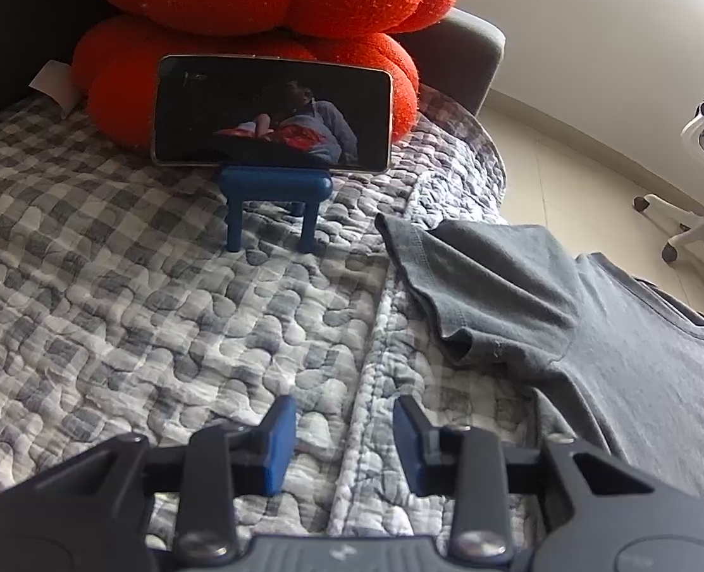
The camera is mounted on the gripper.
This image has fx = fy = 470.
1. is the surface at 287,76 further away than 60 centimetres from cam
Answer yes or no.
no
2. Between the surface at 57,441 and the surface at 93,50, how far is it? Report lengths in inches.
14.5
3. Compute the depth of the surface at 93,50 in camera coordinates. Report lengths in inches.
14.6
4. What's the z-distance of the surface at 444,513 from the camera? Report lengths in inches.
8.2
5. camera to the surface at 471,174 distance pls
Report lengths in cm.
52.5
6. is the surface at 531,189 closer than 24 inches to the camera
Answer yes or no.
no
